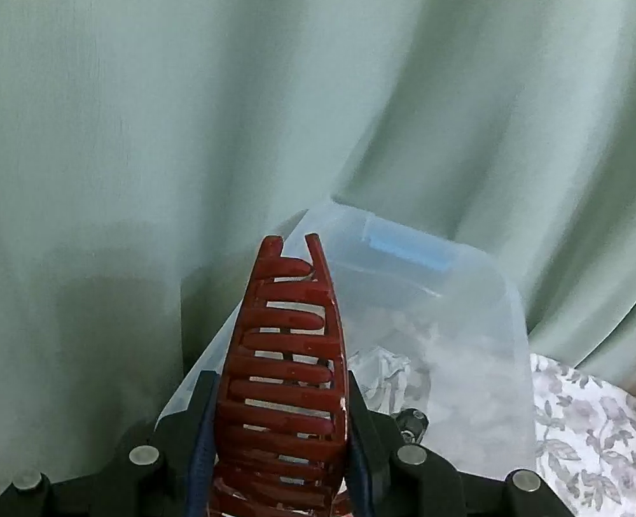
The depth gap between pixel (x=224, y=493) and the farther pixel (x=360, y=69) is 0.25 meters.
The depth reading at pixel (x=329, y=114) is 0.35 meters.
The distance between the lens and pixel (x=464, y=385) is 0.43 meters.
